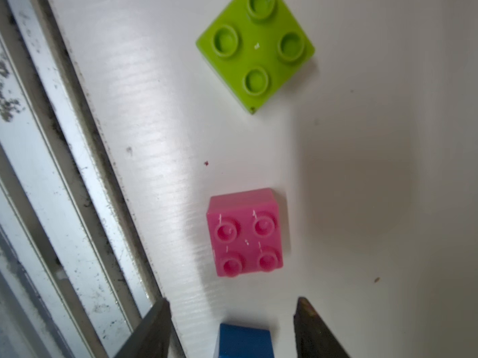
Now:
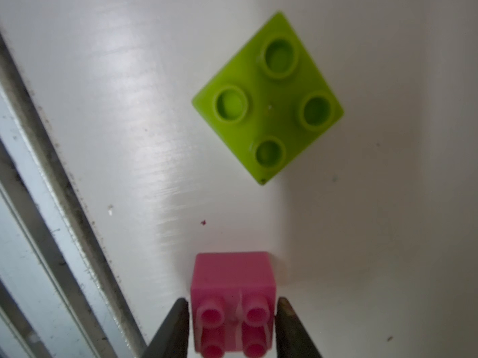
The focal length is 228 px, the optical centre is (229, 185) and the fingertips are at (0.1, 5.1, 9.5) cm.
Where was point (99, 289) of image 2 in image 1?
[117, 224]
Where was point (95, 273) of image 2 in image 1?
[114, 209]
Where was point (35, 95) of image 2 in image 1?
[72, 53]
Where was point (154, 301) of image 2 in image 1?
[164, 239]
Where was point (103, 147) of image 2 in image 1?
[124, 95]
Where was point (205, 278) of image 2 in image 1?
[218, 206]
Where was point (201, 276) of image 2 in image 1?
[214, 206]
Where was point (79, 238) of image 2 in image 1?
[102, 176]
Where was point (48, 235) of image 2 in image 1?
[77, 174]
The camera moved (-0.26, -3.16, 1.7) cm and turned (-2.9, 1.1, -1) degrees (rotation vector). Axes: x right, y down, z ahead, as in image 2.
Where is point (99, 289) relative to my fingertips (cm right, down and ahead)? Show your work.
In image 1: (117, 224)
Lens distortion: small
With the camera's turn undone = (117, 224) rotated by (2.9, -1.1, 1) degrees = (112, 211)
Parallax in y = 211 − 289 = -78 px
Pixels from centre = 211 − 185 = 26 px
Depth = (focal length × move down − pixels from centre × move ahead) / parallax = (228 × (-3.16) − 26 × 1.7) / (-78) = (-720.48 − 44.2) / (-78) = -764.68 / (-78) = 9.8 cm
Right of the camera ≈ -5.6 cm
Down from the camera ≈ 4.2 cm
Offset = (right, down, depth) − fingertips = (-5.6, 4.2, 9.8) − (0.1, 5.1, 9.5) = (-5.7, -0.9, 0.3) cm
Between the fingers? no
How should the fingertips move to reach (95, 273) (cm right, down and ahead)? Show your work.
In image 1: (114, 209)
Lens distortion: small
With the camera's turn undone = (114, 209) rotated by (2.9, -1.1, 1) degrees = (109, 196)
Parallax in y = 196 − 273 = -77 px
Pixels from centre = 196 − 185 = 11 px
Depth = (focal length × move down − pixels from centre × move ahead) / parallax = (228 × (-3.16) − 11 × 1.7) / (-77) = (-720.48 − 18.7) / (-77) = -739.18 / (-77) = 9.6 cm
Right of the camera ≈ -5.7 cm
Down from the camera ≈ 3.5 cm
Offset = (right, down, depth) − fingertips = (-5.7, 3.5, 9.6) − (0.1, 5.1, 9.5) = (-5.8, -1.6, 0.1) cm
Between the fingers? no
